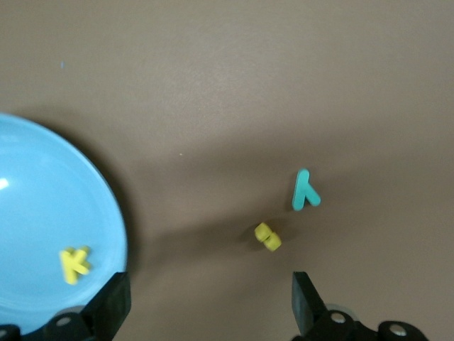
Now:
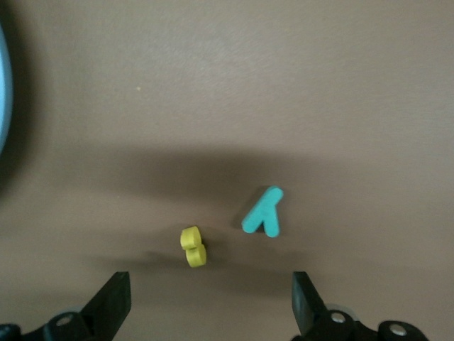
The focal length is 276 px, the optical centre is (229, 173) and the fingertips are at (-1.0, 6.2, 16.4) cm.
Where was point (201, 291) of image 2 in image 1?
[288, 265]
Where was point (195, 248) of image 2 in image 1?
[269, 236]
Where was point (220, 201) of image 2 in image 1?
[270, 197]
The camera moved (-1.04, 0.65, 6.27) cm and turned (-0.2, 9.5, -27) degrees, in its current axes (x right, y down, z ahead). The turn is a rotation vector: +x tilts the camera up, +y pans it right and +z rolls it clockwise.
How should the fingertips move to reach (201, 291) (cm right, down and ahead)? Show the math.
In image 1: (288, 265)
Lens distortion: small
With the camera's turn undone = (288, 265) rotated by (0.2, -9.5, 27) degrees = (196, 269)
Shift in y = 269 - 291 = -22 px
Pixels from centre = 269 - 173 = 96 px
Depth = (focal length × move down - pixels from centre × move ahead) / shift = (276 × 0.65 - 96 × 6.27) / (-22) = (179.4 - 601.92) / (-22) = -422.52 / (-22) = 19.2 cm
Right of the camera = (x - centre x) × depth / focal length = (201 - 229) × 19.2 / 276 = -1.9 cm
Down from the camera = (y - centre y) × depth / focal length = (291 - 173) × 19.2 / 276 = 8.2 cm
Offset = (right, down, depth) - fingertips = (-1.9, 8.2, 19.2) - (-1.0, 6.2, 16.4) = (-0.9, 2.0, 2.8) cm
Would closing now pinch that exact spot? no
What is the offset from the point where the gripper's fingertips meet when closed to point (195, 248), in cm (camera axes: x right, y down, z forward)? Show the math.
In image 1: (269, 236)
Lens distortion: small
With the camera's turn undone = (269, 236) rotated by (0.2, -9.5, 27) degrees = (192, 236)
Shift in y = 236 - 248 = -12 px
Pixels from centre = 236 - 173 = 63 px
Depth = (focal length × move down - pixels from centre × move ahead) / shift = (276 × 0.65 - 63 × 6.27) / (-12) = (179.4 - 395.01) / (-12) = -215.61 / (-12) = 18.0 cm
Right of the camera = (x - centre x) × depth / focal length = (195 - 229) × 18.0 / 276 = -2.2 cm
Down from the camera = (y - centre y) × depth / focal length = (248 - 173) × 18.0 / 276 = 4.9 cm
Offset = (right, down, depth) - fingertips = (-2.2, 4.9, 18.0) - (-1.0, 6.2, 16.4) = (-1.2, -1.3, 1.6) cm
Would closing now pinch that exact spot? no
